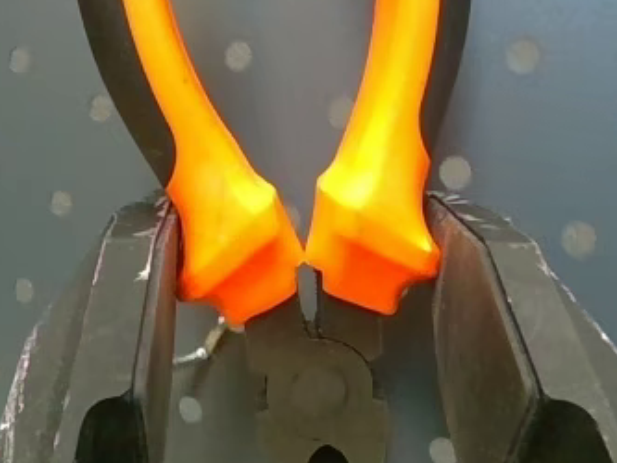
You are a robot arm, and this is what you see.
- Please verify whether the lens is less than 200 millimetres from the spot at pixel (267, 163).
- yes
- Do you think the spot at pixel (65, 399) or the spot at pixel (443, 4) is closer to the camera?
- the spot at pixel (65, 399)
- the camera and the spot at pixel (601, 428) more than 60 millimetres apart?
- yes
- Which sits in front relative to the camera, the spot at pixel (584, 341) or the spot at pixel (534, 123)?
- the spot at pixel (584, 341)
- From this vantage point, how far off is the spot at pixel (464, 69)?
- roughly 133 millimetres
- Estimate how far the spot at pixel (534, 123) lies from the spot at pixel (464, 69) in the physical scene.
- roughly 16 millimetres
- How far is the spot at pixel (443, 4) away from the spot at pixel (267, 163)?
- roughly 49 millimetres
